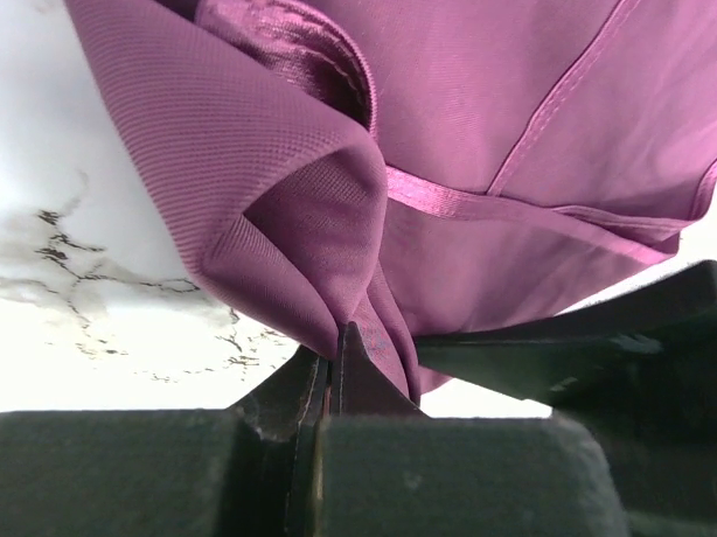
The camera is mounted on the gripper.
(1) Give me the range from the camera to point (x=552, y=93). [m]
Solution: About 0.152 metres
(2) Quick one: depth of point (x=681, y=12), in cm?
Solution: About 15.4 centimetres
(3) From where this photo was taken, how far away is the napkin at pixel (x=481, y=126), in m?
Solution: About 0.143 metres
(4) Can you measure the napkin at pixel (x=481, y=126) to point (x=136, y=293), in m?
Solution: About 0.112 metres
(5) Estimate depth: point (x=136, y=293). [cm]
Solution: About 11.7 centimetres
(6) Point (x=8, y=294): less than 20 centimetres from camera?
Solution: Yes
